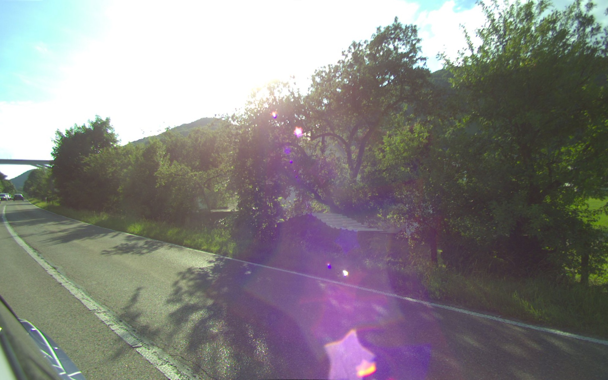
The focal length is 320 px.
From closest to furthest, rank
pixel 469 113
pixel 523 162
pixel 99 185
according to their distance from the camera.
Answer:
pixel 523 162, pixel 469 113, pixel 99 185

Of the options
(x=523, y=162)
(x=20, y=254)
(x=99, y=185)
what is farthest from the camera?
(x=99, y=185)

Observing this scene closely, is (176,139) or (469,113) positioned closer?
(469,113)

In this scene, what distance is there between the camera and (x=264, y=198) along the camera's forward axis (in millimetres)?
10678

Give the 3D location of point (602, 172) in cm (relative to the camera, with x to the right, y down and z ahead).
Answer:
(397, -20, 414)

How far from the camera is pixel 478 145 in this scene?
6.23 m

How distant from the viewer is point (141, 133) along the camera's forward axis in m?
24.6

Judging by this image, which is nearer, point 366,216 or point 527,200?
point 527,200

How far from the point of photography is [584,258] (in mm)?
5037

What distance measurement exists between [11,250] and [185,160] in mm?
16704

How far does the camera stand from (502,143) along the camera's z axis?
5.90 metres

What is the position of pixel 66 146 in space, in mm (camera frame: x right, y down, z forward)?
(-21093, -3758, 28597)

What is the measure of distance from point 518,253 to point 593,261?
2.00m

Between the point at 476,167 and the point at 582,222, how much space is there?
2166mm

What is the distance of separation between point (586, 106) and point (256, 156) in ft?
29.2

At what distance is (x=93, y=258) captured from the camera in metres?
7.42

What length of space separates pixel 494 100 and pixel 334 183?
576 cm

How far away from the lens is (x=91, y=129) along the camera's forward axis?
30524mm

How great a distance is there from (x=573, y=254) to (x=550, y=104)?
2.42 metres

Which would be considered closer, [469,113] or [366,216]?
[469,113]

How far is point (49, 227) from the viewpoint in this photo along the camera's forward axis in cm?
1449

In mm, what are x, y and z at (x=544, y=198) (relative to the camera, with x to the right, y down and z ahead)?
(4292, 162, 5521)

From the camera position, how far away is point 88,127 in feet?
103
